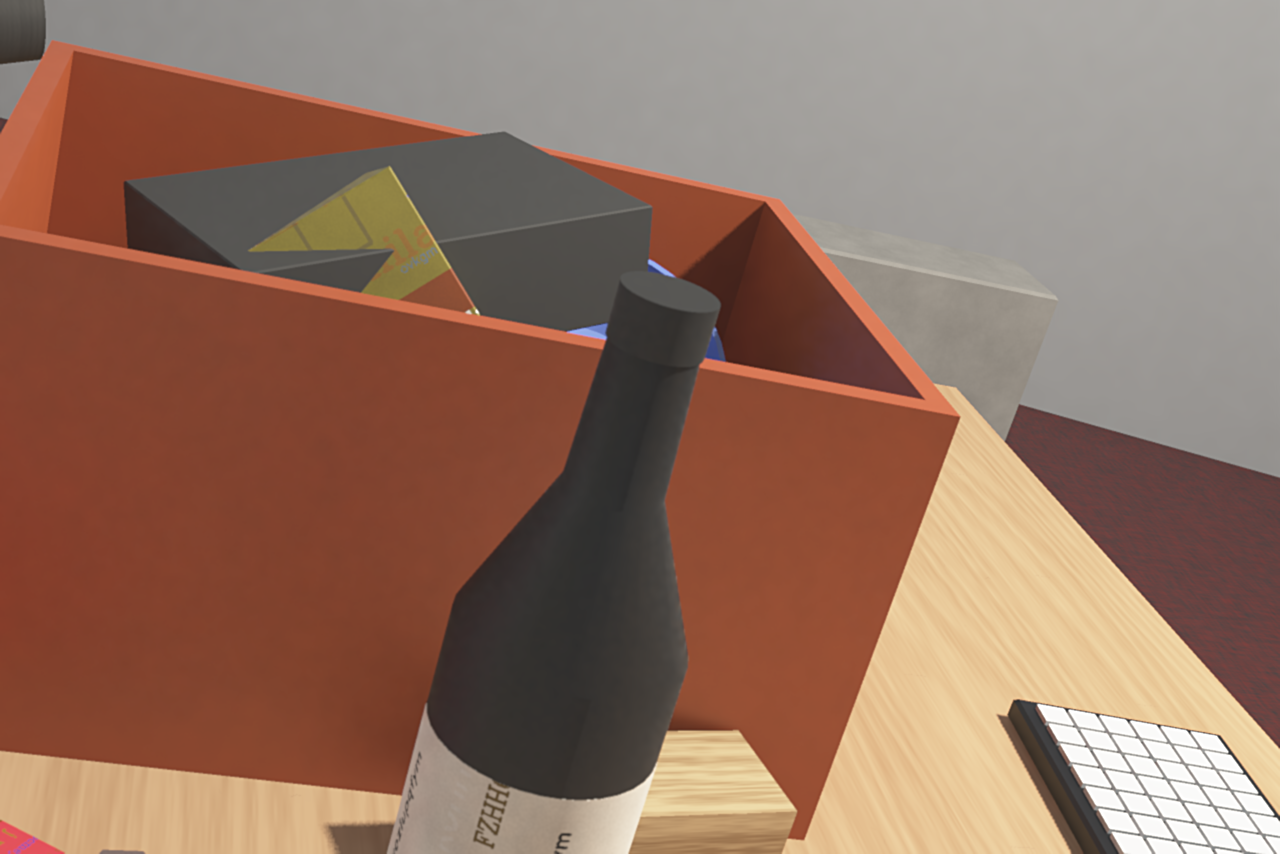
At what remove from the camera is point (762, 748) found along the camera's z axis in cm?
77.9

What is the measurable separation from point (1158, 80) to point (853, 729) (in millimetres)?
3229

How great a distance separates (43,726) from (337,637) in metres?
0.124

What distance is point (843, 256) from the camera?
6.635ft

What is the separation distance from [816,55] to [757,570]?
3.262 m

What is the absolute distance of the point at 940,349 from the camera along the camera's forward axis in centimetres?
210.1

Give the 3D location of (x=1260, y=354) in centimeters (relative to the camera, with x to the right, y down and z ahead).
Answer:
(144.5, -16.9, 404.0)

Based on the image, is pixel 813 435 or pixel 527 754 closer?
pixel 527 754

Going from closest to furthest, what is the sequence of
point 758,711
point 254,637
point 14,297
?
point 14,297
point 254,637
point 758,711

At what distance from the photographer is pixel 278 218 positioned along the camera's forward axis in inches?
29.68

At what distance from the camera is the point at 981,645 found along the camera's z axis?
1.045 meters

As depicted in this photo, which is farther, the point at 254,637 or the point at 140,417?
the point at 254,637

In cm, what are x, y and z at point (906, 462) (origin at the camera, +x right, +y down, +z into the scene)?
(11.2, 1.5, 72.9)

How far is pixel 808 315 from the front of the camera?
2.895ft

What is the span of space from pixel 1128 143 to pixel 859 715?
3.212m

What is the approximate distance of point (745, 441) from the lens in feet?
2.333

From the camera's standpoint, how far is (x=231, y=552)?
0.690 meters
